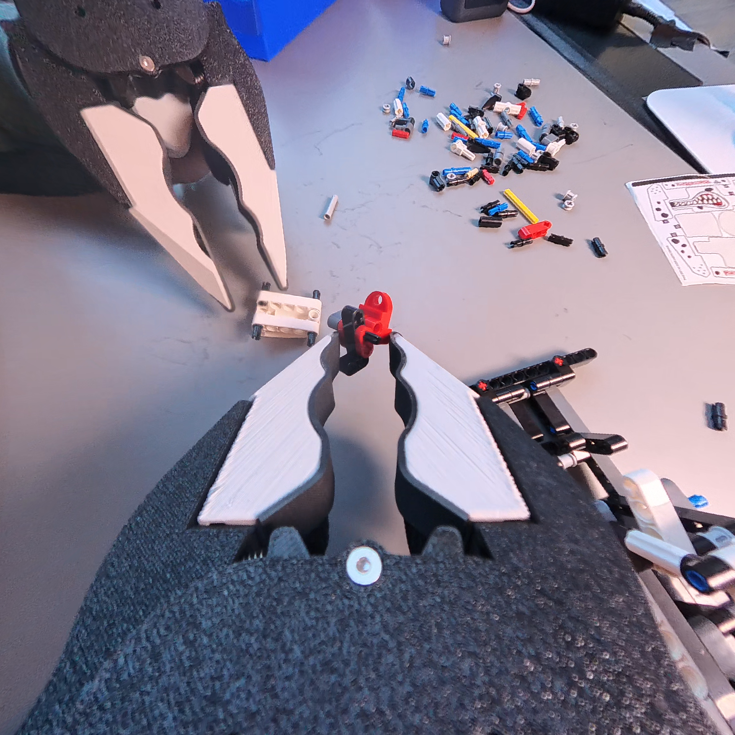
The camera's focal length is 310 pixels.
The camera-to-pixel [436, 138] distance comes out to 28.3 centimeters.
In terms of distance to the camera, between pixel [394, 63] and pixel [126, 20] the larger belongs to pixel [394, 63].
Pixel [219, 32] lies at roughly 15.2 centimeters from the camera.
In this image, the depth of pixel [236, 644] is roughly 4.3 centimeters.
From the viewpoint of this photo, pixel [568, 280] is 21.8 centimeters away.
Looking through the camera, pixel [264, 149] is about 16.9 centimeters away.
